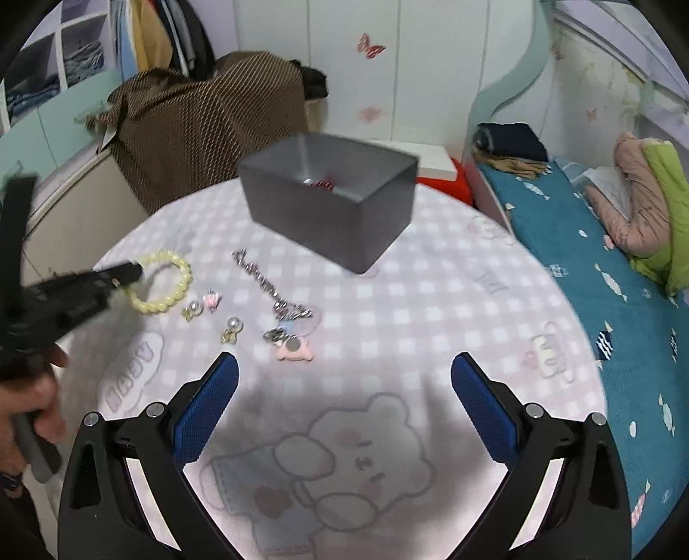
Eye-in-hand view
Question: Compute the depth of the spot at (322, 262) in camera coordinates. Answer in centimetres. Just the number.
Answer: 22.0

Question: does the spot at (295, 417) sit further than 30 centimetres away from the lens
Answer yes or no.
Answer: No.

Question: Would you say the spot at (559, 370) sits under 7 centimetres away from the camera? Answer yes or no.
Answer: No.

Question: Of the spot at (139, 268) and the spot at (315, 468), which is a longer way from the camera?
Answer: spot at (139, 268)

